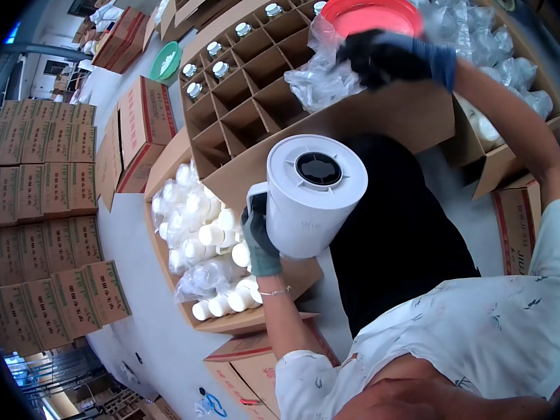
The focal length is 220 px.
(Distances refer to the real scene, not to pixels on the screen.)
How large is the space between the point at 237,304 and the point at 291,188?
62.5 cm

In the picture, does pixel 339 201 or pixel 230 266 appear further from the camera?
pixel 230 266

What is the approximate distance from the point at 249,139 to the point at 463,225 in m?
0.739

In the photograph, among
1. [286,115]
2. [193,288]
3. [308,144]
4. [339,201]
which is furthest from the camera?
[193,288]

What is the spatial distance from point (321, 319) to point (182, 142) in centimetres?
99.1

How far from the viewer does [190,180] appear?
78.1 centimetres

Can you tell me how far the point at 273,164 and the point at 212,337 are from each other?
196.6 cm

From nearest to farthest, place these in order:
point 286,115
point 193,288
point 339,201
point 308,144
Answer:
1. point 339,201
2. point 308,144
3. point 286,115
4. point 193,288

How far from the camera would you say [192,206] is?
2.565 feet

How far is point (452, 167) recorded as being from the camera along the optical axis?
57.2 centimetres

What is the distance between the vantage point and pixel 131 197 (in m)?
1.672

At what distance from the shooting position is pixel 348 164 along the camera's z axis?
268 millimetres

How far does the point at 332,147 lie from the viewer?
28.4 centimetres

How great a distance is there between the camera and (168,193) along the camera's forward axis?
85.6 cm

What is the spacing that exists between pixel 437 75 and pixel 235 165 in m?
0.434

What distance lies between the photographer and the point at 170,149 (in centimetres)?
92.7

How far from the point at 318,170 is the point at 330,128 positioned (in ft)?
0.711

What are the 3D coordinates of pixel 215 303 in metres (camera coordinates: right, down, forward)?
(-0.261, 0.375, 0.779)

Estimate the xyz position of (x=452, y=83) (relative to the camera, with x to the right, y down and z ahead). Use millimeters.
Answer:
(192, -143, 149)

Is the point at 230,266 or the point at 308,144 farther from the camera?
the point at 230,266

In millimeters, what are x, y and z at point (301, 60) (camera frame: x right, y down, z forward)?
(53, -404, 475)

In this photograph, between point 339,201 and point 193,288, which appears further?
point 193,288

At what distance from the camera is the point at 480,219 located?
507 mm
